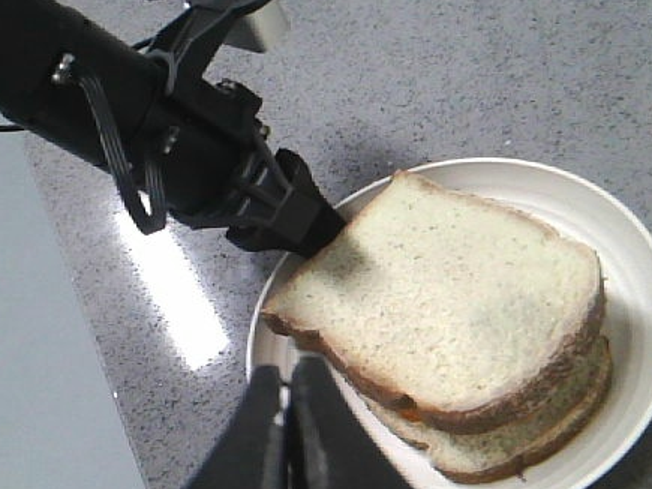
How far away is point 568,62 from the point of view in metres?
0.47

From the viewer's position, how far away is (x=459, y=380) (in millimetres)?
297

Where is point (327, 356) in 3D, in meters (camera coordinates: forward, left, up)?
(0.352, -0.001, -0.053)

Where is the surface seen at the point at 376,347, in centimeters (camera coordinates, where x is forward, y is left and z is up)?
(32.3, -2.2, -4.4)

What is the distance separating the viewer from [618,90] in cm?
43.9

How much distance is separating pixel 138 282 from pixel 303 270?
15.7cm

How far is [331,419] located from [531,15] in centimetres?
47.7

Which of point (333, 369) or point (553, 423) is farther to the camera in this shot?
point (333, 369)

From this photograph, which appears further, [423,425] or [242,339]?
[242,339]

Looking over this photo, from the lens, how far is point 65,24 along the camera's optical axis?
0.29 meters

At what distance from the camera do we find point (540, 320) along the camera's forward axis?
296mm

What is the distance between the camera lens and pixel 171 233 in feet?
1.66

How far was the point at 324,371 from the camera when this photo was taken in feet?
0.36

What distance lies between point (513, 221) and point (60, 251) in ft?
1.16

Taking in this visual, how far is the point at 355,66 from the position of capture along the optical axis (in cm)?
55.1

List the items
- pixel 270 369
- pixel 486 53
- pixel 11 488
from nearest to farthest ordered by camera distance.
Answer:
pixel 270 369 → pixel 486 53 → pixel 11 488

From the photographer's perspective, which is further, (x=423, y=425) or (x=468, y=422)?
(x=423, y=425)

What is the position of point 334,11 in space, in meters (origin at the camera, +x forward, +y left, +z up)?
(0.611, -0.007, 0.194)

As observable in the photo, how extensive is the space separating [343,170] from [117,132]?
0.21m

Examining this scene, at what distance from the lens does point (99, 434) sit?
1560mm

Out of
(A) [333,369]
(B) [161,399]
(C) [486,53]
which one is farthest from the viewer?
(C) [486,53]

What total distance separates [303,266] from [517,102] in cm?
18.1
